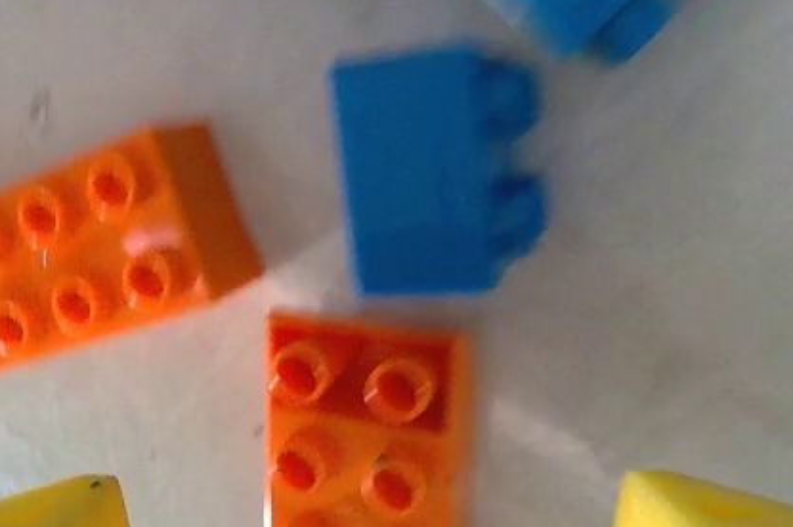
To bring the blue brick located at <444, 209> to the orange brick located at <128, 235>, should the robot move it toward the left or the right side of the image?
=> Left
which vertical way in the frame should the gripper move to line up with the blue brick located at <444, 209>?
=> Up
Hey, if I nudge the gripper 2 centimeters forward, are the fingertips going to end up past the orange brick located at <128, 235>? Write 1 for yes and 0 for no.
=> 0
